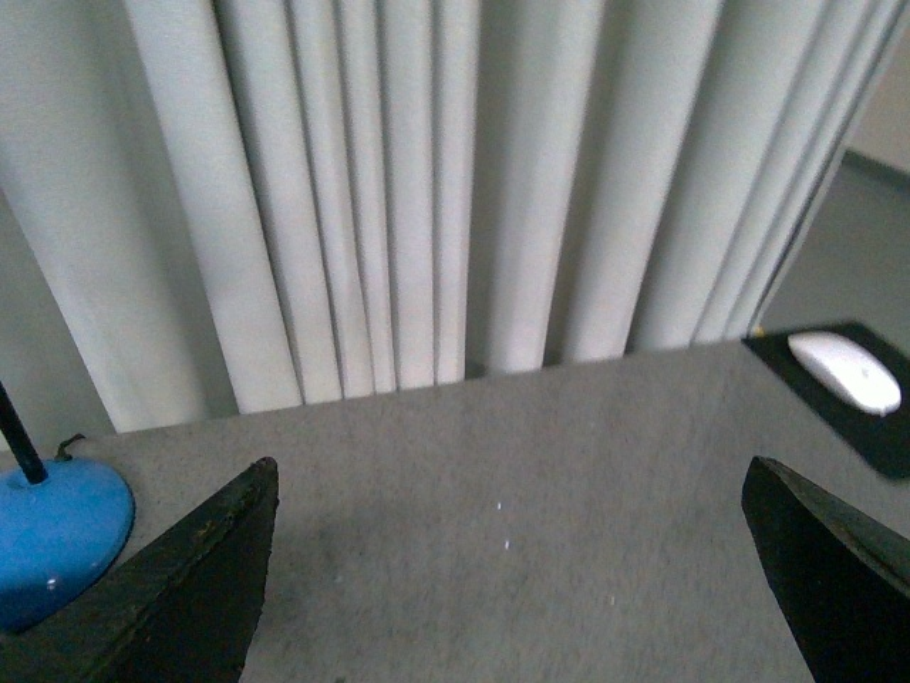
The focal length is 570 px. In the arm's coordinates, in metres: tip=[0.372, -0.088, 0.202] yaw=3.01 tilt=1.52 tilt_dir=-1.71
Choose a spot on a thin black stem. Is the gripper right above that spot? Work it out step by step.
Thin black stem: at (26, 456)
Going straight down, the gripper lands: below the image
Error right in the image ≈ -0.307 m
Error up in the image ≈ 0.211 m
Image right, in the arm's axes = (cos(yaw), sin(yaw)) = (cos(3.01), sin(3.01)) = (-0.991, 0.131)
Image up, in the arm's axes = (-sin(yaw), cos(yaw)) = (-0.131, -0.991)
Move = error right × image right + error up × image up = -0.307 × (-0.991, 0.131) + 0.211 × (-0.131, -0.991) = (0.277, -0.249) m
New position = tip + move = (0.372, -0.088) + (0.277, -0.249) = (0.649, -0.337) m
Distance to move = √(0.277² + (-0.249)²) = 0.372 m
Lined up (within 0.02 m)? 0.372 ≥ 0.02, so no
